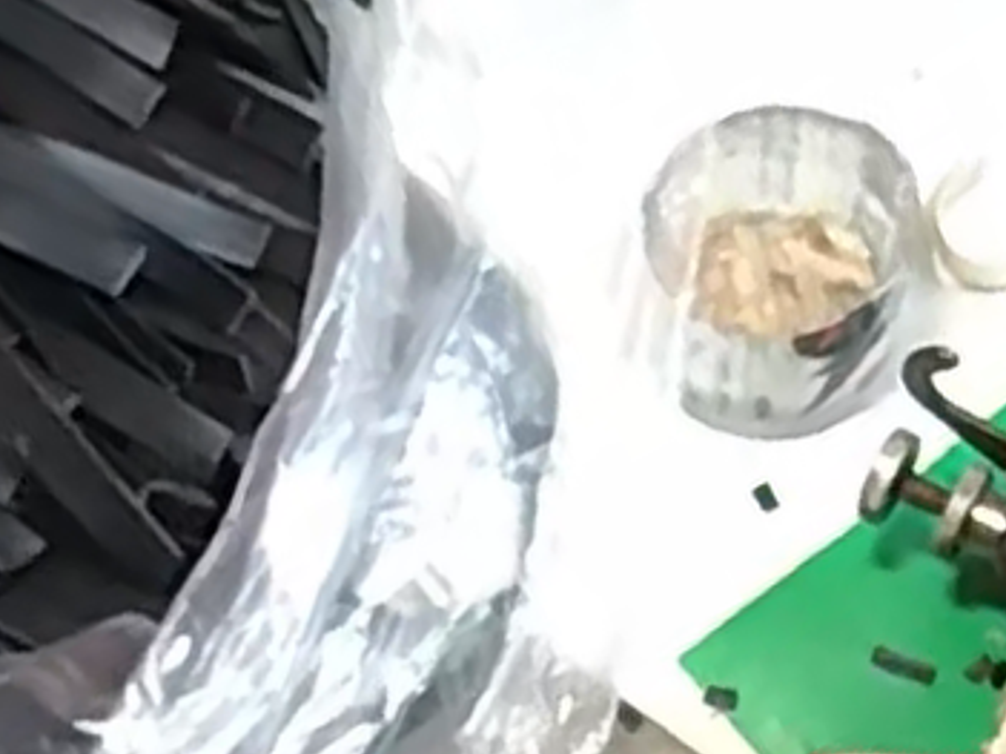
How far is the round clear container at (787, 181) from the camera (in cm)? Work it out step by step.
Edges: (787, 106), (787, 440)
Real span ≈ 8.6 cm
Apparent span = 440 − 106 = 334 px
Focal length ≈ 1830 px
Distance = focal length × real span / apparent span = 1830 × 8.6 / 334 = 47.1 cm
